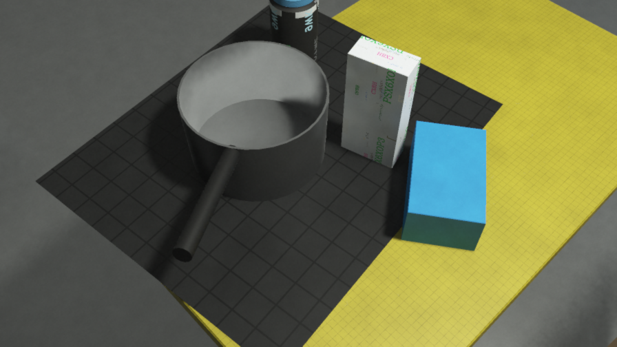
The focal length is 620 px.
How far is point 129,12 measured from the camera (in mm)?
2450

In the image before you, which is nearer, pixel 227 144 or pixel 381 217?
pixel 381 217

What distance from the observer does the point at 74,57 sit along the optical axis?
229.1 centimetres

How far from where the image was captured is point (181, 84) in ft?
2.700

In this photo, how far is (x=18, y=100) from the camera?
2.156 m

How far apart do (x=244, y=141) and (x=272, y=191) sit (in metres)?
0.113

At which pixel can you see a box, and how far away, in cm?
(378,100), 79.7 cm

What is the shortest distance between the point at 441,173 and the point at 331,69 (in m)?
0.301

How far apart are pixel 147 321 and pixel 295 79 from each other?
101.2 cm

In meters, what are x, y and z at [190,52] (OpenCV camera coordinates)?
(-0.440, -0.450, 2.309)

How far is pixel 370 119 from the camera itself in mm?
832

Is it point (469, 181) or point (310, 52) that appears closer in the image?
point (469, 181)

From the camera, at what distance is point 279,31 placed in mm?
931

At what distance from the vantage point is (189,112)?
2.843 feet

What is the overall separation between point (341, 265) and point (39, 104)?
1708 mm

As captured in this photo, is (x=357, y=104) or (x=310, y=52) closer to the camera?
(x=357, y=104)

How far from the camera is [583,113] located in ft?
3.122

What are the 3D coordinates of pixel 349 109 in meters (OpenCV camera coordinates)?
(0.056, -0.086, 0.840)

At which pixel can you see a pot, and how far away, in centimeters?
(248, 115), 94.0 centimeters
